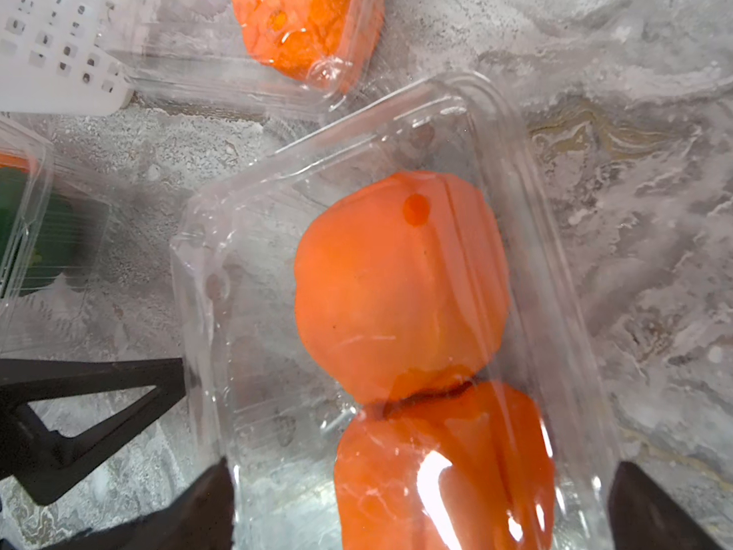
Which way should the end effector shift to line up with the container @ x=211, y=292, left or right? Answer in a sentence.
In the photo, the container @ x=211, y=292 is found to the left of the gripper.
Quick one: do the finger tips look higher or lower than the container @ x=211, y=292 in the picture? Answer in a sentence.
The finger tips are lower in the picture.
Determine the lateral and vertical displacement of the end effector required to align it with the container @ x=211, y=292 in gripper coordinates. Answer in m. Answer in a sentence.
The in-plane displacement from the gripper axis to the container @ x=211, y=292 amounts to 0.114 meters to the left and 0.050 meters down.
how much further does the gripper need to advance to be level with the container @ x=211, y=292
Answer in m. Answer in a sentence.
Only counting the approach direction, the container @ x=211, y=292 is forward of the fingertip plane by 0.145 meters.
